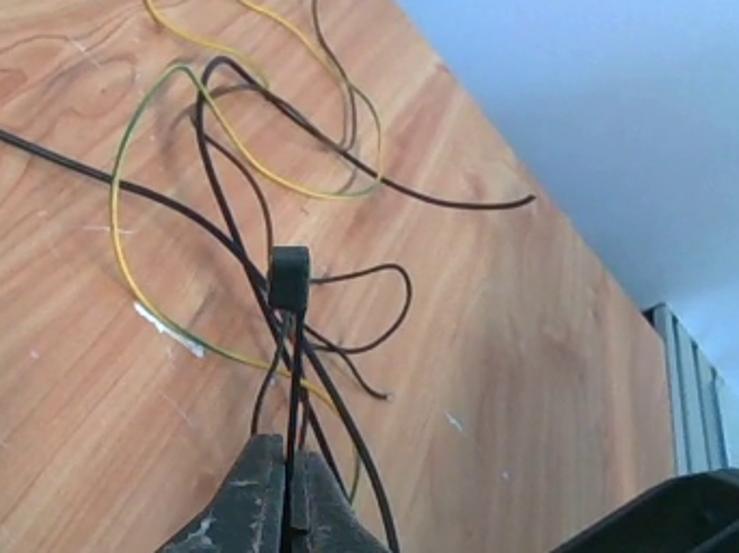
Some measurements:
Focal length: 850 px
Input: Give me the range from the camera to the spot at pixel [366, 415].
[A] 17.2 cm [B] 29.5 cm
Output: [B] 29.5 cm
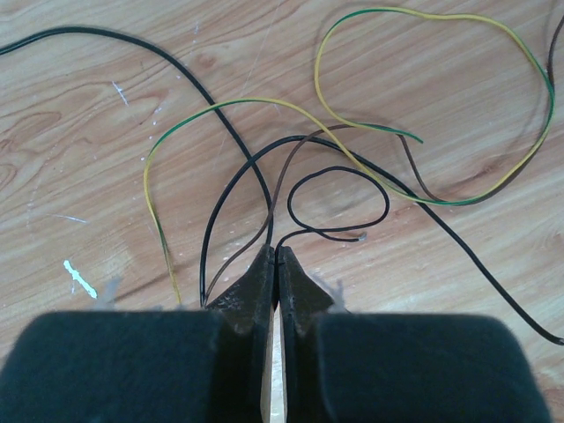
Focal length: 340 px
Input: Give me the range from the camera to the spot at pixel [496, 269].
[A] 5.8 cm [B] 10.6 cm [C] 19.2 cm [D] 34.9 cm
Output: [C] 19.2 cm
